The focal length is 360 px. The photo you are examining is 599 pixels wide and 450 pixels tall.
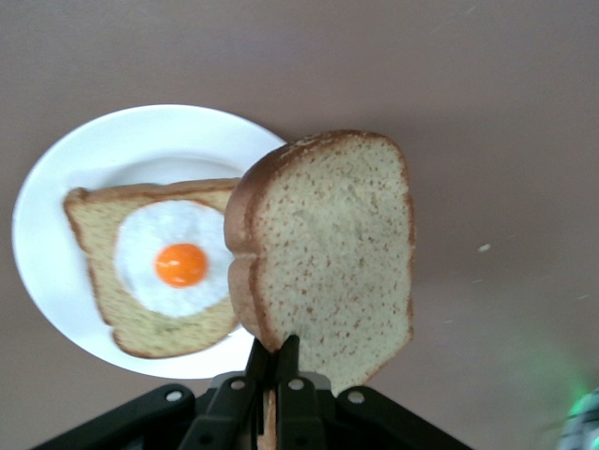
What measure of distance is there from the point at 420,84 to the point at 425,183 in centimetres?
7.8

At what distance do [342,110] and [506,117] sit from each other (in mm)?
135

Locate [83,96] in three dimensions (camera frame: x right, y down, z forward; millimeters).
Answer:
(-143, -85, 235)

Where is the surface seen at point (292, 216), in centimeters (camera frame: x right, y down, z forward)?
(-0.4, -0.4, 14.2)

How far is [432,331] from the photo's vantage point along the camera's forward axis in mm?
368

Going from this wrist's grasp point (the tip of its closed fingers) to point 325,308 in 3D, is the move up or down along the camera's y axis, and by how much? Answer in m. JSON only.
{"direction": "up", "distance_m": 0.024}

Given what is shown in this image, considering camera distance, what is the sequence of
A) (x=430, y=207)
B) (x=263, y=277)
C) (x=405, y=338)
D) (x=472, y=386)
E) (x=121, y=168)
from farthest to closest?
(x=472, y=386) > (x=430, y=207) > (x=121, y=168) > (x=405, y=338) > (x=263, y=277)

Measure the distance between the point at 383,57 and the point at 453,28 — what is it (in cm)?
5.3

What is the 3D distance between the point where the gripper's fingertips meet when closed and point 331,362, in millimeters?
25

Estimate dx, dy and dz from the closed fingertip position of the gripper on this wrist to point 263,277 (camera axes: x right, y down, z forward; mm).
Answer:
(-3, -41, -28)

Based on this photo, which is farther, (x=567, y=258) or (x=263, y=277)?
(x=567, y=258)

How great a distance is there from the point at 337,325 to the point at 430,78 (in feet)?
0.653

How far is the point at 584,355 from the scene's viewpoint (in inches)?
16.52

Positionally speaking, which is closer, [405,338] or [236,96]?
[405,338]

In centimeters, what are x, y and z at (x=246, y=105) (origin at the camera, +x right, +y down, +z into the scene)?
(-3.8, -8.5, 25.3)

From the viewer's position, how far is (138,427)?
0.097 m

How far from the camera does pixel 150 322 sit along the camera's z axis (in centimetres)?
27.3

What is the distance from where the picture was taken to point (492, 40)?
0.850 ft

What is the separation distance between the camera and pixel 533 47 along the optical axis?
0.870 ft

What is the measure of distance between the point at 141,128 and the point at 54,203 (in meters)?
0.078

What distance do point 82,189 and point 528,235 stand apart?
371 millimetres

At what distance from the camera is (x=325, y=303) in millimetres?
158

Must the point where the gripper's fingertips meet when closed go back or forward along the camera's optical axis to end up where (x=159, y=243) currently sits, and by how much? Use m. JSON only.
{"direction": "forward", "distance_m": 0.084}

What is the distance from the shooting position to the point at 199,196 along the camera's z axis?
0.811 feet

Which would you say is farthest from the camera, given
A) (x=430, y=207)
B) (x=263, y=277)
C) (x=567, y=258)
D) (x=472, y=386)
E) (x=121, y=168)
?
(x=472, y=386)

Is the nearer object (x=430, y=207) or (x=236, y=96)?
(x=236, y=96)

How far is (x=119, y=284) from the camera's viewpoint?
257 mm
